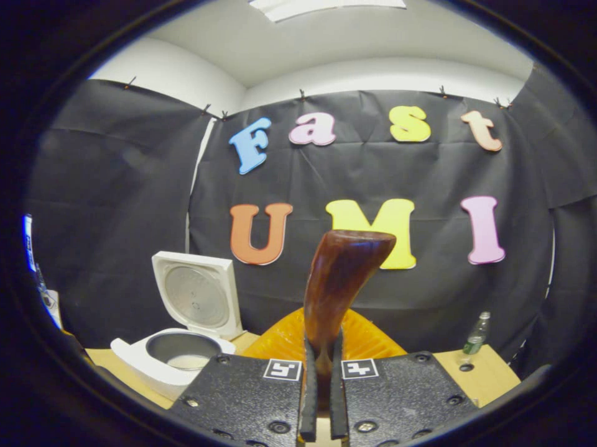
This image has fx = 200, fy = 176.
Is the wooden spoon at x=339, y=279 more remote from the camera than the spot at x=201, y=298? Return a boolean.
false
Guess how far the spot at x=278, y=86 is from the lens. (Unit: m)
Its depth is about 1.425 m.
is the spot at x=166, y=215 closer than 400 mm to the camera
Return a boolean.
false
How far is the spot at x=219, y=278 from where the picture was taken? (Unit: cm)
It's about 36.0 cm away.
